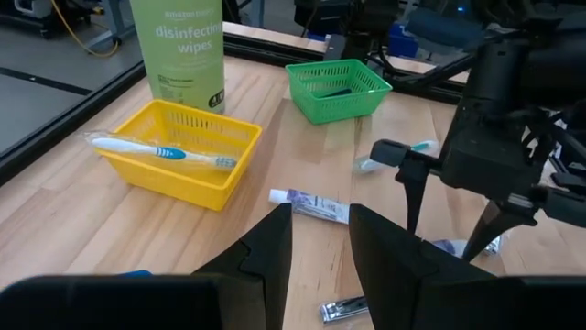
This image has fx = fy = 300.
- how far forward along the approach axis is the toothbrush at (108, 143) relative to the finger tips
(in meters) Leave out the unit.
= 0.199
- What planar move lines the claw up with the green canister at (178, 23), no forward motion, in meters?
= 0.148 to the left and 0.097 up
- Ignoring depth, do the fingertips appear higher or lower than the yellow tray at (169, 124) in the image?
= lower
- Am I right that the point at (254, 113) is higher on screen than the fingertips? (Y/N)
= Y
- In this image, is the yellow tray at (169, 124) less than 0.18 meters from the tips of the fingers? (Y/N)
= N
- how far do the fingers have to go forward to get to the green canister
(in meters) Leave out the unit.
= 0.284
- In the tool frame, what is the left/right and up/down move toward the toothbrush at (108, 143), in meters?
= 0.206 to the left and 0.025 down
